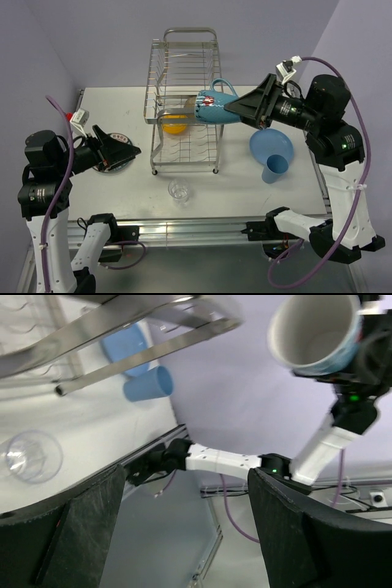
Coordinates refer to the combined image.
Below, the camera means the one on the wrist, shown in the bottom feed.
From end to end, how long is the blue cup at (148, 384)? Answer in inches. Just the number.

5.6

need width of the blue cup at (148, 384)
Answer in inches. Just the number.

2.8

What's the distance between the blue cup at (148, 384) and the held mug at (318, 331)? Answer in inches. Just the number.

17.9

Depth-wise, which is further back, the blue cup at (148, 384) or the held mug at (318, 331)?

blue cup

